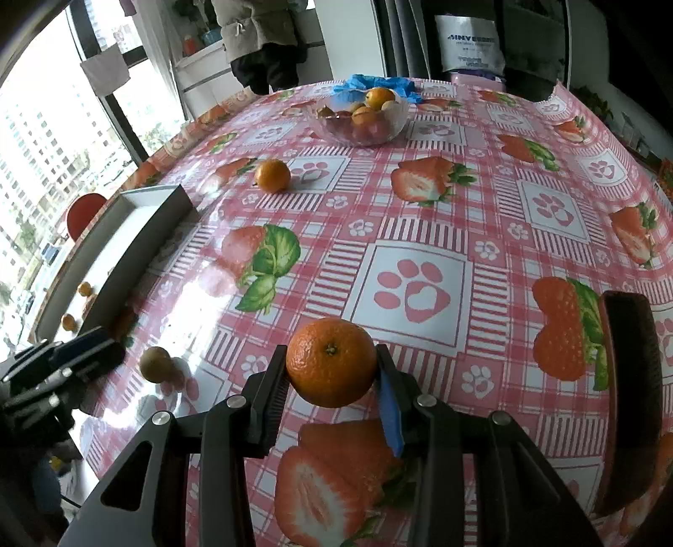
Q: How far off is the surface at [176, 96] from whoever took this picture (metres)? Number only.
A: 1.17
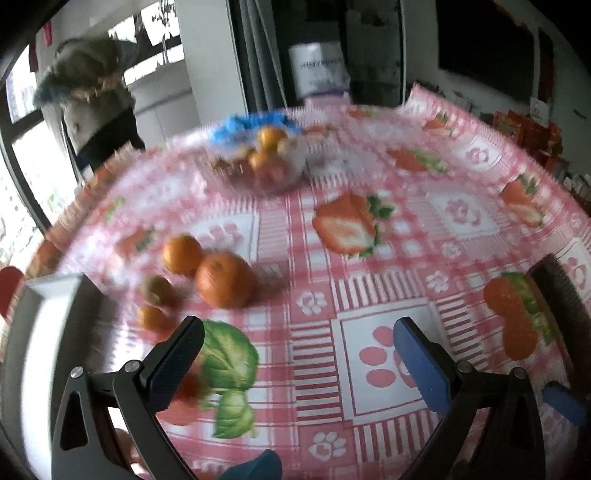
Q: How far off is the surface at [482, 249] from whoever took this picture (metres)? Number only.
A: 0.16
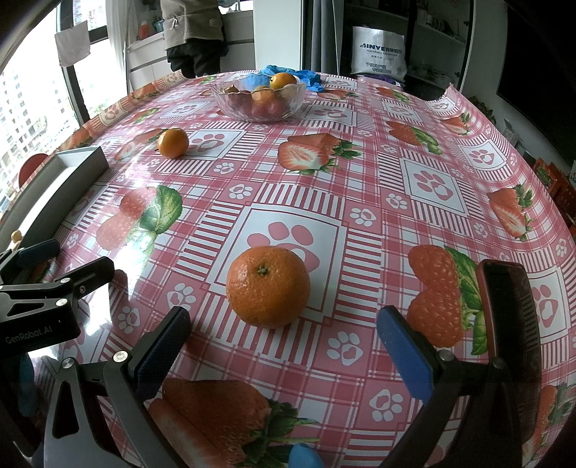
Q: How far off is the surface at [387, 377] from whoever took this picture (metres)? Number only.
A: 0.09
